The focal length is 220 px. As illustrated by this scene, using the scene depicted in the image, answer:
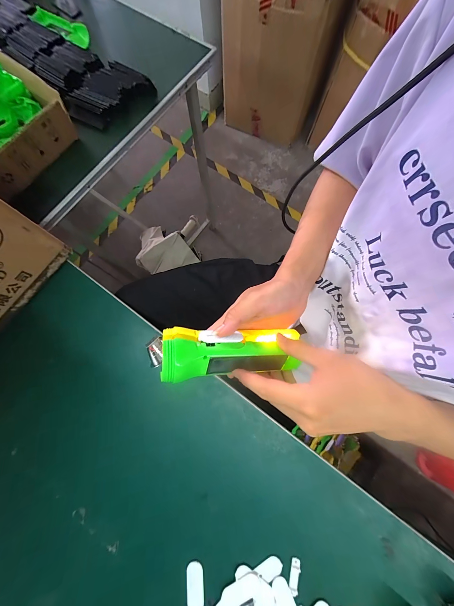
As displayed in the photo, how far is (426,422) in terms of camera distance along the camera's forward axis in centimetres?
19.2

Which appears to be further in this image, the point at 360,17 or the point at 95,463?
the point at 360,17

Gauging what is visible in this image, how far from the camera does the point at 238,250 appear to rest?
1224 mm

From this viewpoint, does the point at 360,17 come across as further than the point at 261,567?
Yes

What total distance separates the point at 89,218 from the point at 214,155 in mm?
795

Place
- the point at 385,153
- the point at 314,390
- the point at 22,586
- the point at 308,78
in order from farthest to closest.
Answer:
the point at 308,78 > the point at 22,586 > the point at 385,153 > the point at 314,390

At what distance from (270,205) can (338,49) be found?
68.6 cm

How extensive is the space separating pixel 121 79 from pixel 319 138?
1.257 m

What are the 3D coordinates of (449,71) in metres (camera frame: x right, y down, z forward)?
(0.160, -0.166, 0.167)

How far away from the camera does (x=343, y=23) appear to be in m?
0.969

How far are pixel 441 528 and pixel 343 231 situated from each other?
5.441 ft

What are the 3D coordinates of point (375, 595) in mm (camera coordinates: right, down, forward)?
(178, 353, 258)

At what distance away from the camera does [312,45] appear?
94.4 centimetres

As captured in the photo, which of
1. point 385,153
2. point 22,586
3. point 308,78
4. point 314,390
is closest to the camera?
point 314,390

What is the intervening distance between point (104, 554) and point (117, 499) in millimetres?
57

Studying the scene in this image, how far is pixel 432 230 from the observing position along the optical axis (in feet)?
0.591

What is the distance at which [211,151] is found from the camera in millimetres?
1319

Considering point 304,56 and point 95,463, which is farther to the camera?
point 304,56

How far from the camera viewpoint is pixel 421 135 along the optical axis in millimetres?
182

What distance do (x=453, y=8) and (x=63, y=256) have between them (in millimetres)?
491

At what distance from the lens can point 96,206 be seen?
1.178 metres

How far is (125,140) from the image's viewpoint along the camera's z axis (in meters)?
0.476

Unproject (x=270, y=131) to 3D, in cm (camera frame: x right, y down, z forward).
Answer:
(24.6, -96.5, 129.1)
